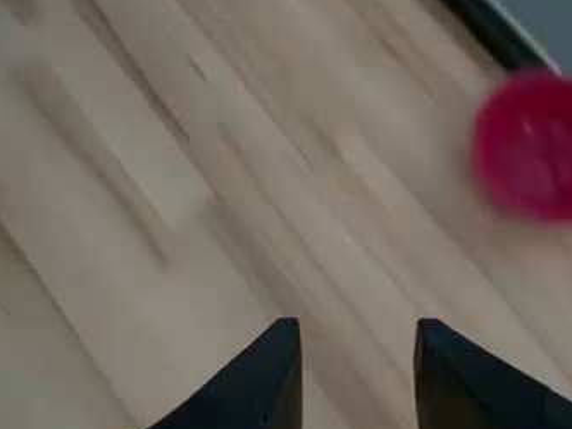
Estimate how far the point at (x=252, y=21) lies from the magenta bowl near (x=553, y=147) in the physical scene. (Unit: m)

0.254 m

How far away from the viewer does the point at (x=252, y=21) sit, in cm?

46.3 cm

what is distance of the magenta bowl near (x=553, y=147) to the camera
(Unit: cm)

41.2 cm

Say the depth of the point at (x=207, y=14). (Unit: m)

0.464 m

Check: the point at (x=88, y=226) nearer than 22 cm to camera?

no

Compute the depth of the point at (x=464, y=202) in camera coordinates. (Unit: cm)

42.3 cm

